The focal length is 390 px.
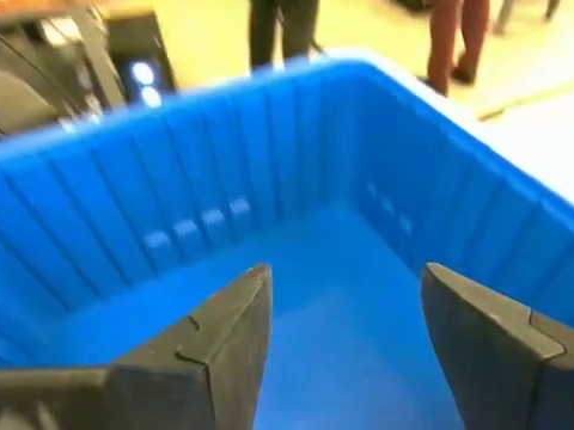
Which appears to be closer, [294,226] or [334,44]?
[294,226]

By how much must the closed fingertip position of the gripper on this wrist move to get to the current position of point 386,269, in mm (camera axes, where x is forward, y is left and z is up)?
(341, -97, -46)

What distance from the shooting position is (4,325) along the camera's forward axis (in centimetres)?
36.0

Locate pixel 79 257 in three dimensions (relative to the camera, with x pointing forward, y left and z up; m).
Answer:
(0.394, 0.200, -0.041)

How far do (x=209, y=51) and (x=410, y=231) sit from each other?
2749 mm

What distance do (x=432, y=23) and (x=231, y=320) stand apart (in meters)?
2.36

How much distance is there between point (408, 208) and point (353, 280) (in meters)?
0.10

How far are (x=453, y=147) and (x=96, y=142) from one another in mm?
298

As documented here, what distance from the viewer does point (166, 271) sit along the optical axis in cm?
46.0

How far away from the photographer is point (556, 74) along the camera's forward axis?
2379 mm

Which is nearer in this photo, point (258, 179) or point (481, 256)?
point (481, 256)

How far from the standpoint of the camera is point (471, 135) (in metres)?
0.30

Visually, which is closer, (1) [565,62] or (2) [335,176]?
(2) [335,176]

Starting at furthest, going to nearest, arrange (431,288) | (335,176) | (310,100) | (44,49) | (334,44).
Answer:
(334,44) → (44,49) → (335,176) → (310,100) → (431,288)

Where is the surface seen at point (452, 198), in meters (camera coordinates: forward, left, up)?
(0.339, -0.149, 0.015)

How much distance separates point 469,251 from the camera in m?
0.34

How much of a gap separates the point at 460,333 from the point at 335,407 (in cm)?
31.1

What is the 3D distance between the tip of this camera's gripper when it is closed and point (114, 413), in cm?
7.9

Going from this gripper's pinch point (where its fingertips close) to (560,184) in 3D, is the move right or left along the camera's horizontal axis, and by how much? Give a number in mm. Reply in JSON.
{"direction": "right", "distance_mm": 171}

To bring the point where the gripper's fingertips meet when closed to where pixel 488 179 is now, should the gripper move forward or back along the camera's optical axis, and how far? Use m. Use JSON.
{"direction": "forward", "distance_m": 0.188}

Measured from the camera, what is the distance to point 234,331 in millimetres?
71

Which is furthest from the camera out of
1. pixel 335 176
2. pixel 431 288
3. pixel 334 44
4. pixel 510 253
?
pixel 334 44

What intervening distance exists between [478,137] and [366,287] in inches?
8.22

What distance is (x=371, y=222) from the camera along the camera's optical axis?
48.8 cm

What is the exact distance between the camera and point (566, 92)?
7.338ft

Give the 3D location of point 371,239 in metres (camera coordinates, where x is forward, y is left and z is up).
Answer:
(0.480, -0.105, -0.030)

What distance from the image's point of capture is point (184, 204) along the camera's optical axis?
1.359ft
